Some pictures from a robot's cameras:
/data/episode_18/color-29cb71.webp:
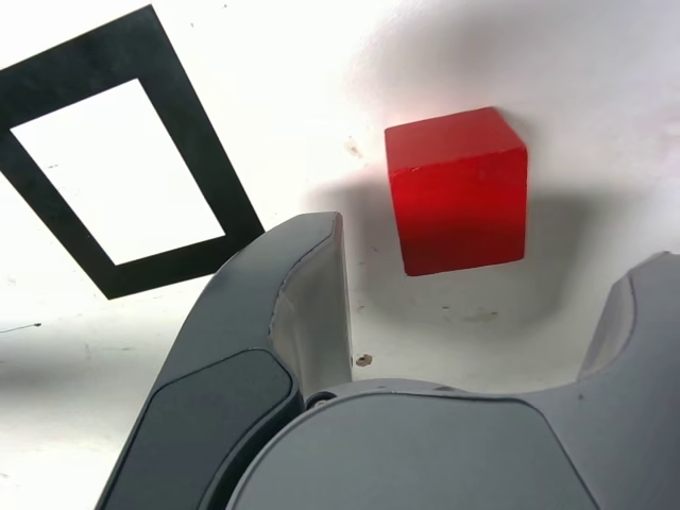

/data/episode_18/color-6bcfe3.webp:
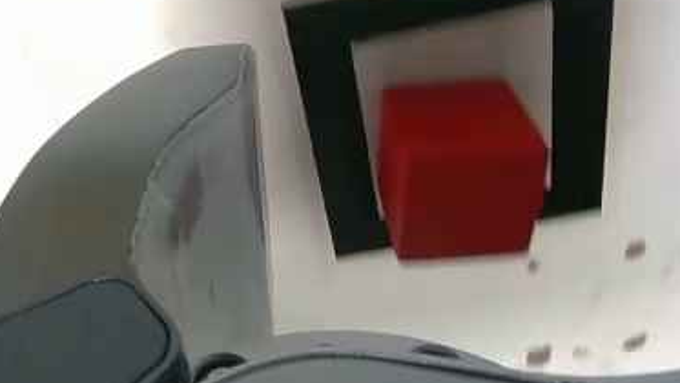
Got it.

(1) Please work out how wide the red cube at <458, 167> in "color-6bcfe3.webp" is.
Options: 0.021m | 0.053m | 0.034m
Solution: 0.053m
